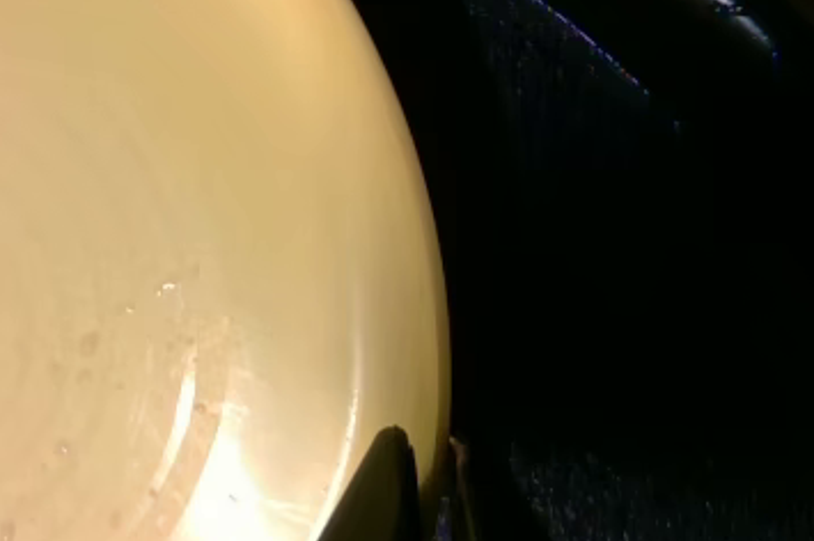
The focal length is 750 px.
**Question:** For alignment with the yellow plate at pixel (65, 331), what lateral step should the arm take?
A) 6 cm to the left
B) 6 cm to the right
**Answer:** A

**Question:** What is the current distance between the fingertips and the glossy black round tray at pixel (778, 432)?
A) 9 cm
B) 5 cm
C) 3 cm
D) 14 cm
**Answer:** B

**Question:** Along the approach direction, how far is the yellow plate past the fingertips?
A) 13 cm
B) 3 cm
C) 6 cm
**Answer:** B

